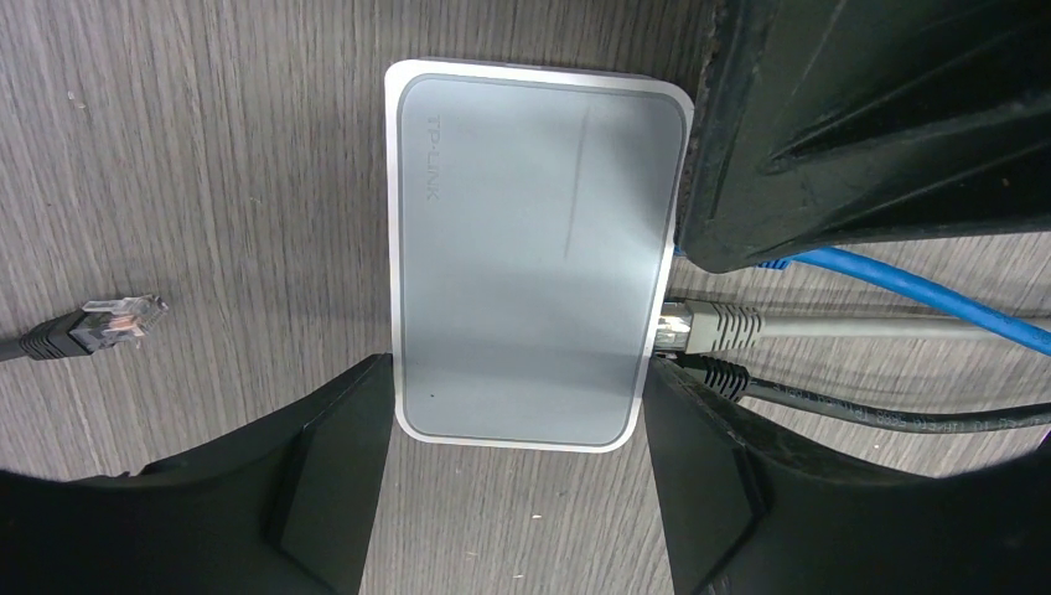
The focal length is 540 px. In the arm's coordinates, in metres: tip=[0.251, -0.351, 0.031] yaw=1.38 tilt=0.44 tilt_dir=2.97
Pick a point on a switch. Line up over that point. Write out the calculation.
Switch: pixel (533, 248)
Going straight down, the gripper lands at: (514, 364)
Gap right in the picture ≈ 0.005 m
Gap up in the picture ≈ 0.036 m
Picture right, in the arm's axes = (cos(yaw), sin(yaw)) = (cos(1.38), sin(1.38)) = (0.190, 0.982)
Picture up, in the arm's axes = (-sin(yaw), cos(yaw)) = (-0.982, 0.190)
Move = gap right × picture right + gap up × picture up = 0.005 × (0.190, 0.982) + 0.036 × (-0.982, 0.190) = (-0.034, 0.012) m
Target = tip + move = (0.251, -0.351) + (-0.034, 0.012) = (0.217, -0.339) m
Length of the move = √((-0.034)² + 0.012²) = 0.036 m
Lined up already (within 0.02 m)? 0.036 ≥ 0.02, so no
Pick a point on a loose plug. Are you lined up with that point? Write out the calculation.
Loose plug: pixel (105, 325)
Going straight down, the gripper lands at: (514, 364)
Gap right in the picture ≈ -0.110 m
Gap up in the picture ≈ 0.012 m
Picture right, in the arm's axes = (cos(yaw), sin(yaw)) = (cos(1.38), sin(1.38)) = (0.190, 0.982)
Picture up, in the arm's axes = (-sin(yaw), cos(yaw)) = (-0.982, 0.190)
Move = gap right × picture right + gap up × picture up = -0.110 × (0.190, 0.982) + 0.012 × (-0.982, 0.190) = (-0.033, -0.106) m
Target = tip + move = (0.251, -0.351) + (-0.033, -0.106) = (0.218, -0.457) m
Length of the move = √((-0.033)² + (-0.106)²) = 0.111 m
Lined up (within 0.02 m)? 0.111 ≥ 0.02, so no
